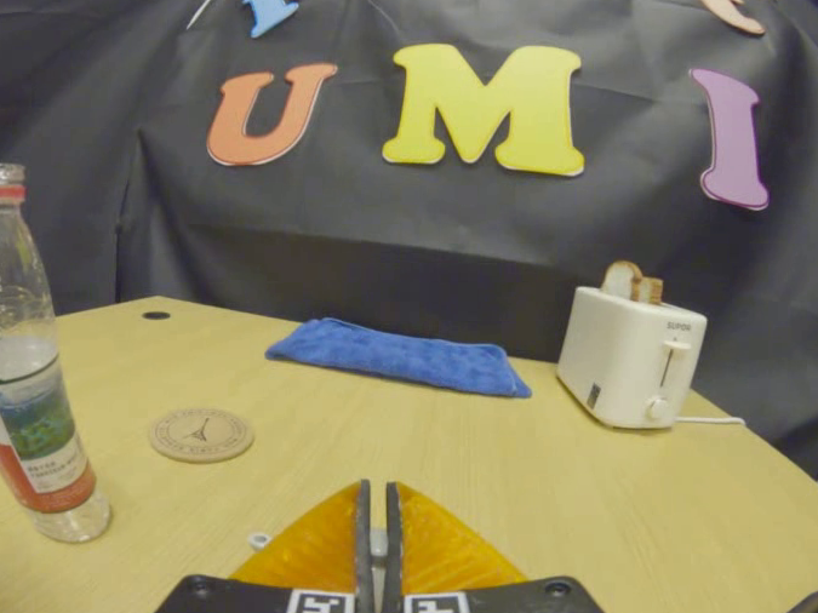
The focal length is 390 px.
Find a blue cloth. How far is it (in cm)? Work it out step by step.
Position in the image: (329, 343)
Opposite edges: (287, 336), (516, 374)
Size in the image = √((516 - 287)² + (374 - 336)²) = 232 px
Physical size ≈ 34.8 cm
Distance = focal length × physical size / size in the image = 390 × 34.8 / 232 = 58.5 cm
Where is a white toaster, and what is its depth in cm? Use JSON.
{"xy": [630, 339], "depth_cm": 36.9}
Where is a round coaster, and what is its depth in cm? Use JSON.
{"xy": [200, 434], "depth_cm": 29.1}
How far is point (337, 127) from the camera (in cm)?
67.7
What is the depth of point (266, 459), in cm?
27.9
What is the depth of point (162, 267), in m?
0.838
